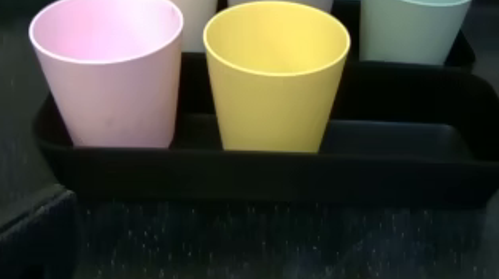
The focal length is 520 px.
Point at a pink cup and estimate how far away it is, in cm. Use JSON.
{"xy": [105, 34], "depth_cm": 28.6}
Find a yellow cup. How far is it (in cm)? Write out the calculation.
Pixel: (278, 43)
Edge pixels: (276, 2), (276, 149)
Size in pixels = 149 - 2 = 147 px
True size ~ 8.2 cm
Depth = focal length * true size / size in pixels = 520 * 8.2 / 147 = 29.0 cm
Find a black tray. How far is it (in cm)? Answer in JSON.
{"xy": [423, 145], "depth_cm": 33.1}
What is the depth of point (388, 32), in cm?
32.6
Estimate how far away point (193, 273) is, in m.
0.24
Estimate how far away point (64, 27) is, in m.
0.27
